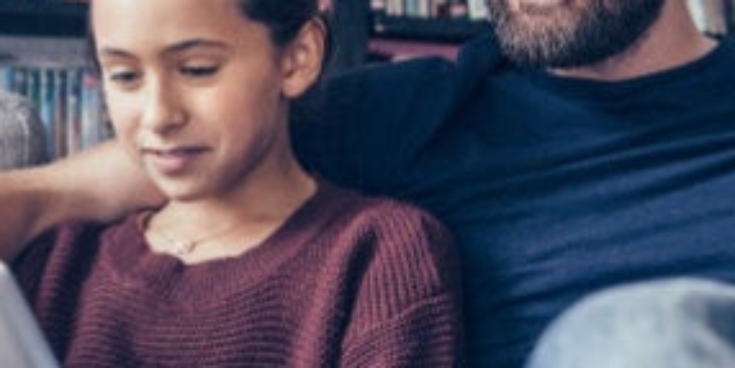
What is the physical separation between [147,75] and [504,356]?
0.34m

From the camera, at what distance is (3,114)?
1743 mm

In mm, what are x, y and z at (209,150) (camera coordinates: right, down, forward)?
(-117, -25, 1568)

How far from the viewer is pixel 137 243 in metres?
1.63

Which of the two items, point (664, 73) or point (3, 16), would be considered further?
point (3, 16)

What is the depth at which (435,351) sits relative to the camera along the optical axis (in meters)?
1.45

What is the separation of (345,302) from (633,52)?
370 mm

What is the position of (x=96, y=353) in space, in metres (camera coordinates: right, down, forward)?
(-0.20, 0.12, 1.54)

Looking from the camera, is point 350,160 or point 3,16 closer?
point 350,160

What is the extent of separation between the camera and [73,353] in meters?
1.56

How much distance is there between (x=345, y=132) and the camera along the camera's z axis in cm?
171

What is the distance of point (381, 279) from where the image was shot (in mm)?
1486

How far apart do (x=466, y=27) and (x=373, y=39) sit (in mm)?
126

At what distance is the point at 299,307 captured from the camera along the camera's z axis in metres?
1.50

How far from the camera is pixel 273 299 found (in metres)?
1.51

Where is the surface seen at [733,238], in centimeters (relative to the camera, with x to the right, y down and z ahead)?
(27, 4, 155)

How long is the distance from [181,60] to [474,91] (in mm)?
267

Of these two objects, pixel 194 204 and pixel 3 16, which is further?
pixel 3 16

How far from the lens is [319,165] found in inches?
67.2

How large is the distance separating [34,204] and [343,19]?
3.25ft

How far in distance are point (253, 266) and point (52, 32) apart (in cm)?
127
